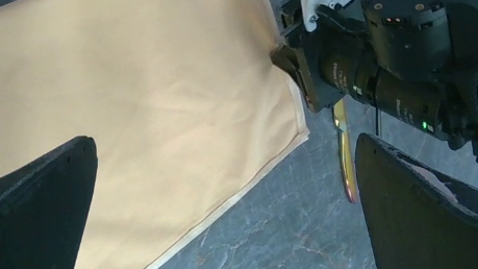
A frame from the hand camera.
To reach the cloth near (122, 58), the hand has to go left.
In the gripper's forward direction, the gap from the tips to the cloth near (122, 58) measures 168 millimeters.
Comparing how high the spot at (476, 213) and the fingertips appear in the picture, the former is lower.
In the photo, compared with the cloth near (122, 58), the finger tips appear lower.
